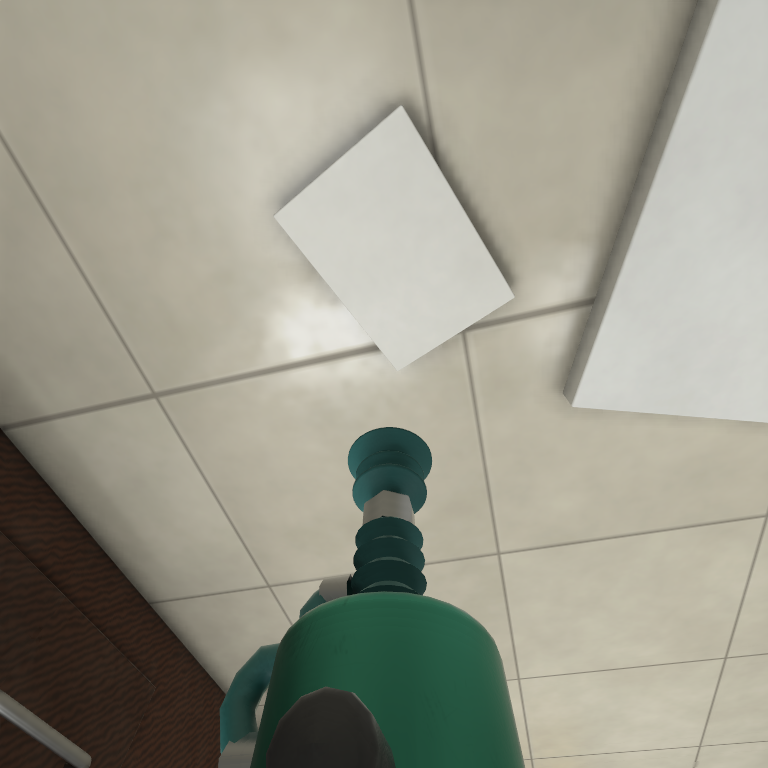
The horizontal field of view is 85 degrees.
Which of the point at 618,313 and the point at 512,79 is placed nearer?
the point at 512,79

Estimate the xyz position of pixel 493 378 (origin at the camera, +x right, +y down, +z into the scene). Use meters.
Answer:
(0.143, -0.007, 0.541)

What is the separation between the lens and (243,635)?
2.767ft

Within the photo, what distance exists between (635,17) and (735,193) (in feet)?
0.604

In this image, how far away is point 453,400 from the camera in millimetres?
559

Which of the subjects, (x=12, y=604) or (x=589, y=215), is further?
(x=12, y=604)

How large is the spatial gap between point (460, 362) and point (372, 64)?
32.4 cm

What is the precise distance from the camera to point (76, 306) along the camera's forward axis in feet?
1.648

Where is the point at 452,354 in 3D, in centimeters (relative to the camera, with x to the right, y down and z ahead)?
(8.7, -3.7, 52.5)

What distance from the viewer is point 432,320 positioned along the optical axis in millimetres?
471

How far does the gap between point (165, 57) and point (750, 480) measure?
2.958ft

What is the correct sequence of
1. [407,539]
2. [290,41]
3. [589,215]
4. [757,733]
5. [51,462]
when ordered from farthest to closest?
1. [757,733]
2. [51,462]
3. [589,215]
4. [290,41]
5. [407,539]

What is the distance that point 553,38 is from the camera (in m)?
0.370

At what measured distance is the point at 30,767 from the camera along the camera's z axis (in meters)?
0.532

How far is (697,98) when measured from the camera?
0.361 m

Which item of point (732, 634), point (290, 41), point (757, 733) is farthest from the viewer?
point (757, 733)

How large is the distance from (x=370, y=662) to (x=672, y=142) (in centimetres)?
49.0

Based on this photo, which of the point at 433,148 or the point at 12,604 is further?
the point at 12,604

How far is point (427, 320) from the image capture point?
472mm

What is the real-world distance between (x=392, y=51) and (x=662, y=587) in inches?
35.74

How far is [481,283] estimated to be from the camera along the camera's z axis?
0.450 m

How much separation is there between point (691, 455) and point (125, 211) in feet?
2.600

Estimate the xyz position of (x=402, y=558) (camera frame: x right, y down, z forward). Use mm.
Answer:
(4, 37, 88)
